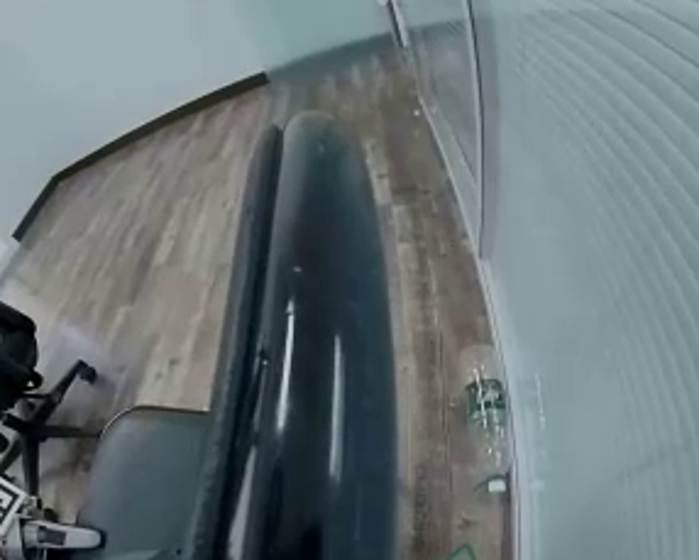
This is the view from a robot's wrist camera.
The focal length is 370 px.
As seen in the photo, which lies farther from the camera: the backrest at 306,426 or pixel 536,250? Pixel 536,250.
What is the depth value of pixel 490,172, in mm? 888 mm.
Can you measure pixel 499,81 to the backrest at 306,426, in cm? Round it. 78 cm.
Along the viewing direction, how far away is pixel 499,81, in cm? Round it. 68 cm.
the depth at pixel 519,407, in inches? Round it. 32 in.
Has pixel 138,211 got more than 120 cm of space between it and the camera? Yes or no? Yes.
